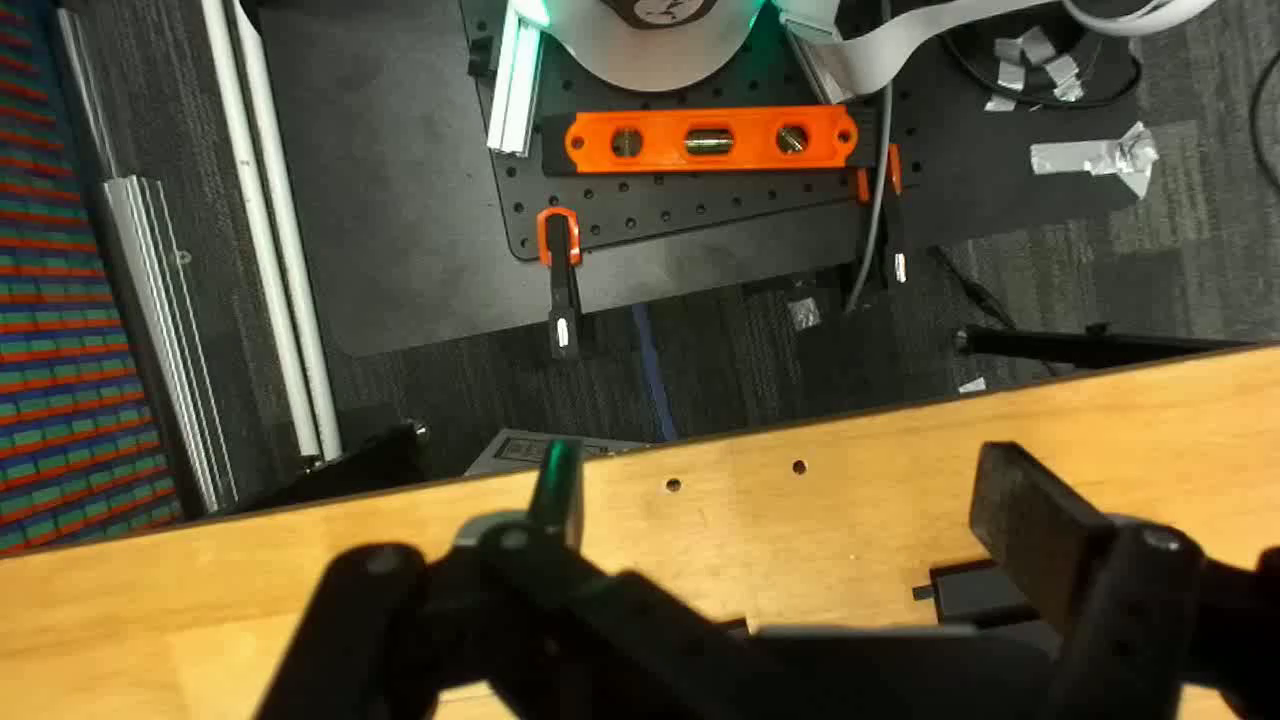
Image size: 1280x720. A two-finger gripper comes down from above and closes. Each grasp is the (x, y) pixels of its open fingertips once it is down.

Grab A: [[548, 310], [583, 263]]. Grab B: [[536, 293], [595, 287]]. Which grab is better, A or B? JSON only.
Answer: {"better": "B", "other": "finger_hits_object"}

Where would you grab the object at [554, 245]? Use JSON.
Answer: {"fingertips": [[540, 285], [591, 282]]}

